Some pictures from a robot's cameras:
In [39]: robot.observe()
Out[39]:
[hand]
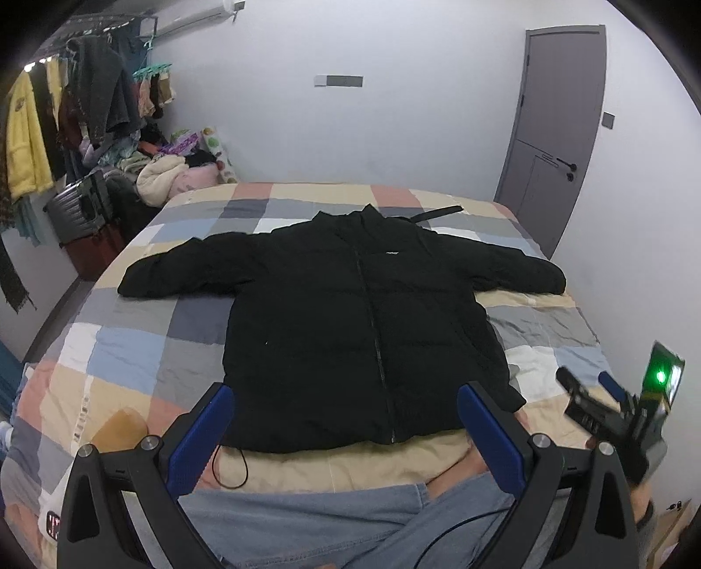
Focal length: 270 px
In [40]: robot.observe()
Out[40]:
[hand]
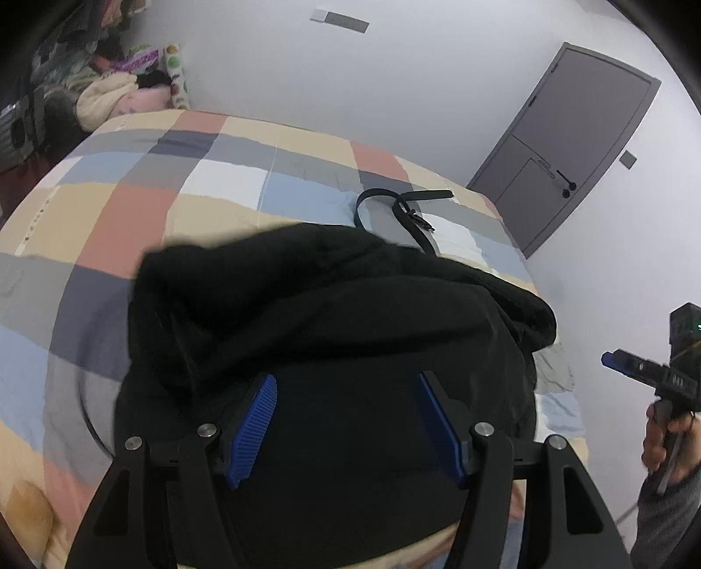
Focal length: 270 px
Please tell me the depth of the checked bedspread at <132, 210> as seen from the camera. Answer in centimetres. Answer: 39.4
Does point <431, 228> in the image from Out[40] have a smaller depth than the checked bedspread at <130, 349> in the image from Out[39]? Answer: No
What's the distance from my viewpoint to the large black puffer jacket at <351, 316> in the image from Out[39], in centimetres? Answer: 55.3
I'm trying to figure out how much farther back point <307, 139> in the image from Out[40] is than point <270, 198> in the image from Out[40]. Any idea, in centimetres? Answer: 22.1
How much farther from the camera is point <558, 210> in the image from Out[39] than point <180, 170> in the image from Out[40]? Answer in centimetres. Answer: 70.7
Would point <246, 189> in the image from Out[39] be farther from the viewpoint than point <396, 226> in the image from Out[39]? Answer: Yes
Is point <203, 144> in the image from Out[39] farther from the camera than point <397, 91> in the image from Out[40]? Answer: Yes
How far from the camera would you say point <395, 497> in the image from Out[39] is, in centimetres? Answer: 32.7
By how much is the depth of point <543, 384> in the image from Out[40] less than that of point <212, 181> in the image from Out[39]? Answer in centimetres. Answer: 117.4
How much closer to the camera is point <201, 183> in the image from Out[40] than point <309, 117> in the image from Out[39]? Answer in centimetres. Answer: 111.9
